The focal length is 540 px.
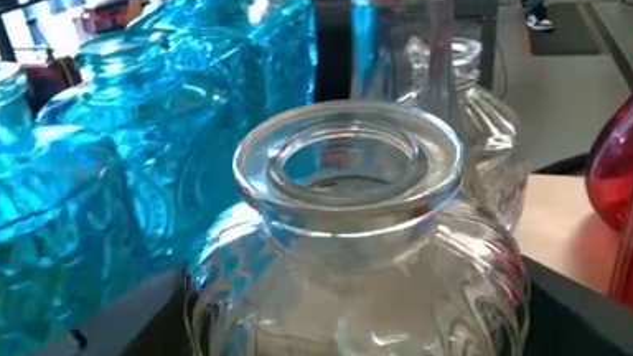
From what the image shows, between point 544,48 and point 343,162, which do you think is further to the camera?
point 544,48

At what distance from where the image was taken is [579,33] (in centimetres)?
381.4

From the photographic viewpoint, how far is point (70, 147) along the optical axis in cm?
13.7

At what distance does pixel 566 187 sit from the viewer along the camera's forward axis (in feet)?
0.86

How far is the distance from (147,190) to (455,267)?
12.0cm

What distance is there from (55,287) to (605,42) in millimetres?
4082

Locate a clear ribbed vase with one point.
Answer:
(358, 305)

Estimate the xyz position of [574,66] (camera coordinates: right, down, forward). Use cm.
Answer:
(153.2, -66.2, 324.5)

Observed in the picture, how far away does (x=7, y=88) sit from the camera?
12.3cm

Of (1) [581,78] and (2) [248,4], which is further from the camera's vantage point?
(1) [581,78]

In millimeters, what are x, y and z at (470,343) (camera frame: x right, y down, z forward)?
(22, 24, 76)

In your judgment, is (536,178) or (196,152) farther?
(536,178)

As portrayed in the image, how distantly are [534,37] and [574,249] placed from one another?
4011 millimetres

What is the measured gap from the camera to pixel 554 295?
0.09 metres

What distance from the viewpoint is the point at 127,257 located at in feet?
0.50

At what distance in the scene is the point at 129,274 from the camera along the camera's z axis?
0.506ft

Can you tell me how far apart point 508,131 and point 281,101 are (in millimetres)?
95

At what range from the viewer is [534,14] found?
3991mm
